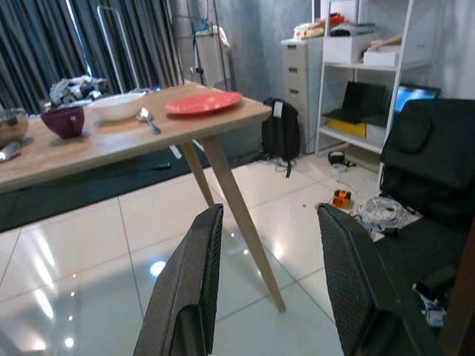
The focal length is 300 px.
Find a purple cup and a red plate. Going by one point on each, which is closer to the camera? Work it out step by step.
Purple cup: at (64, 122), depth ~ 65.9 cm
Red plate: at (230, 98), depth ~ 78.2 cm
Comparison: 65.9 < 78.2
Closer: purple cup
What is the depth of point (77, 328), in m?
1.009
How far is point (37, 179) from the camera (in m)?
0.518
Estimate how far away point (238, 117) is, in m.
0.662
